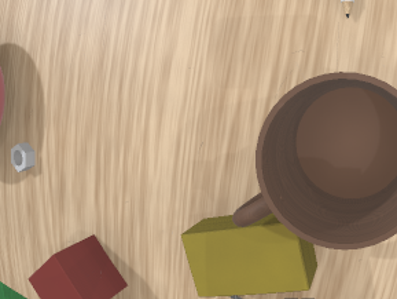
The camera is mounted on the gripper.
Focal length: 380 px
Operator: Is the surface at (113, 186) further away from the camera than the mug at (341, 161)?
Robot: yes
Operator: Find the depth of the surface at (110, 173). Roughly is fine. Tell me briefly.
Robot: Around 13 in.
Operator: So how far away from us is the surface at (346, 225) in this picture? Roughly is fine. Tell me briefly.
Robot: Maybe 7 in.
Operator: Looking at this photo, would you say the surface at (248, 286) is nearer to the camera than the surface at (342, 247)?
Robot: no
